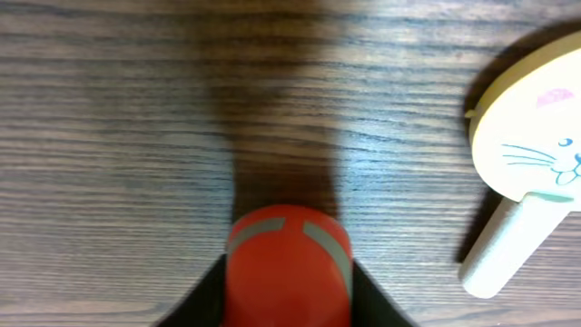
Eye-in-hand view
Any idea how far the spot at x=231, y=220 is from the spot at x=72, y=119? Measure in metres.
0.06
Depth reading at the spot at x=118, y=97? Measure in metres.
0.08
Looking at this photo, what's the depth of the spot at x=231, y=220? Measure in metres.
0.11
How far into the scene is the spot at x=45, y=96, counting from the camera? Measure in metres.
0.08
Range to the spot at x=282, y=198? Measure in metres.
0.11
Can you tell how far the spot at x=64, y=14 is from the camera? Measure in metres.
0.07
